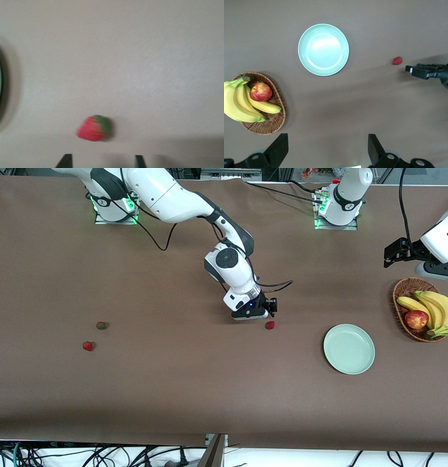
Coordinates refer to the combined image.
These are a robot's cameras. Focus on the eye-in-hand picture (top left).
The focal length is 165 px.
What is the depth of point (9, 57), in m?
0.293
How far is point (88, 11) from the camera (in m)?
0.223
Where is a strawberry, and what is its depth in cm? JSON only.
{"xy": [93, 128], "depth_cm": 19.5}
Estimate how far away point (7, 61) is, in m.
0.294
